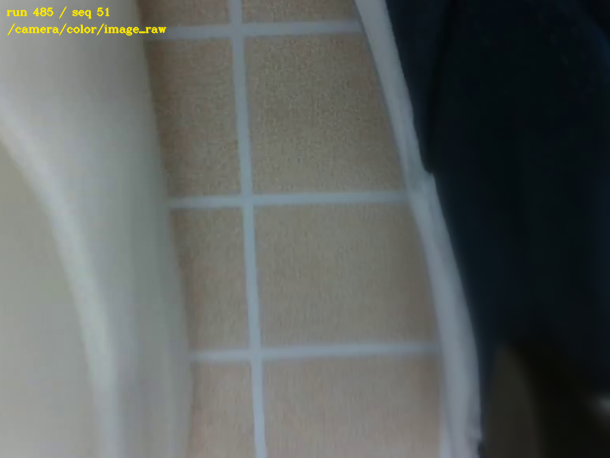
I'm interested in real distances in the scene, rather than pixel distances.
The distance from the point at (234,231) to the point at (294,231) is 1.5cm.
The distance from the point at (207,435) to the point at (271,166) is 7.3cm.
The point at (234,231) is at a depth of 17.6cm.
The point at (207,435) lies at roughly 18.6cm from the camera.
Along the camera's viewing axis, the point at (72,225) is 12.7cm out.
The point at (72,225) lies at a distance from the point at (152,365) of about 4.1cm.
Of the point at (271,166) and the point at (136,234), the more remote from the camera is the point at (271,166).
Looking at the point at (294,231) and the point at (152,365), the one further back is the point at (294,231).
